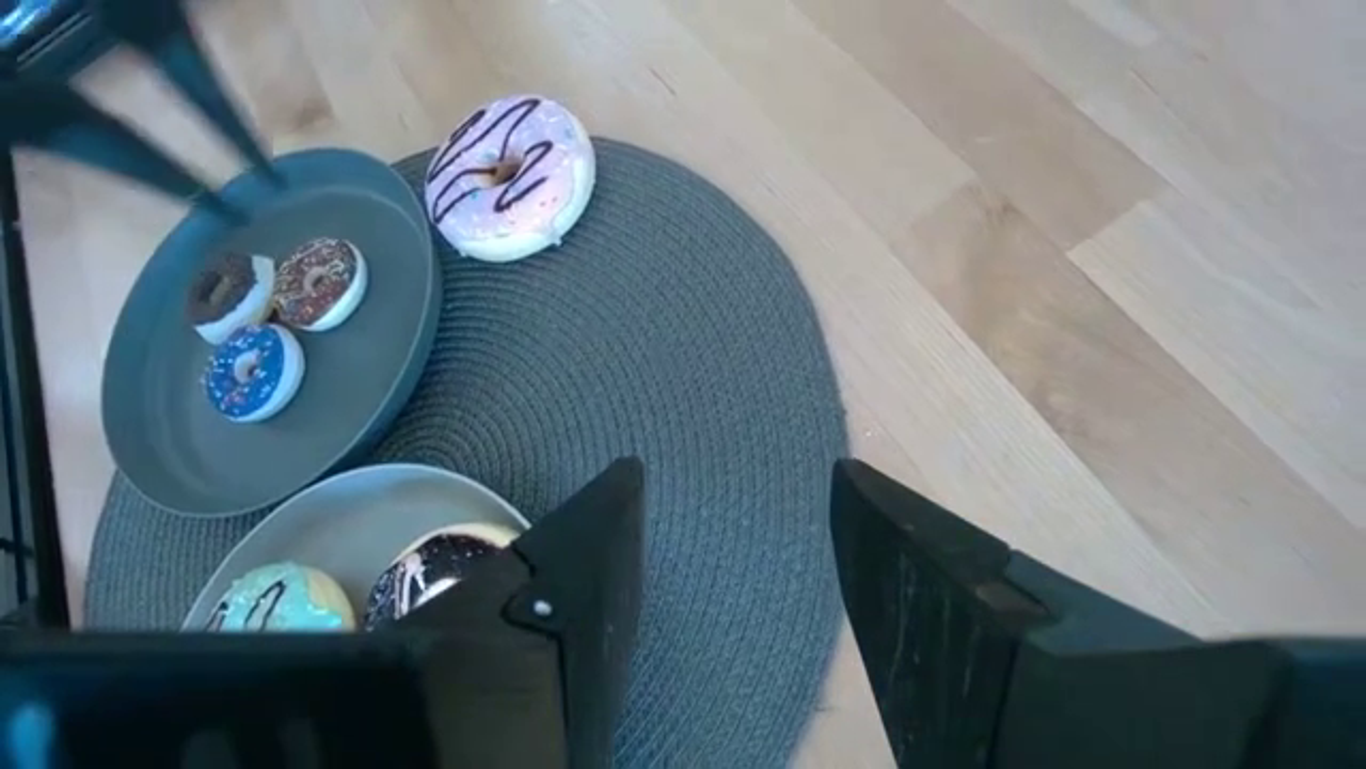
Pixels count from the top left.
What's the pink-iced donut near 509,174's width? Give it in cm. A rough figure will do. Tell me briefly.
Around 8 cm, I'd say.
Determine the physical width of the blue mini donut near 252,374. Give it in cm. A rough figure will do. Tell me briefly.
My estimate is 5 cm.
How far from the camera would you say the pink-iced donut near 509,174 is? Give it in cm. A rough figure will do. Tell me briefly.
Its depth is about 31 cm.
